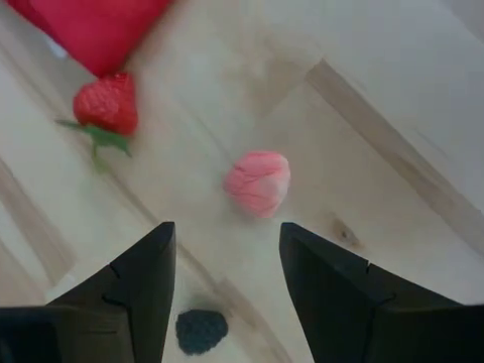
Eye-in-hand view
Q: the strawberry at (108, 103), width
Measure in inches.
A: 1.2 inches.
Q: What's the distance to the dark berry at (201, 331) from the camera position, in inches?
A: 6.6 inches.
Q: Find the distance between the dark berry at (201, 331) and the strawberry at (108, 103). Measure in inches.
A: 4.9 inches.
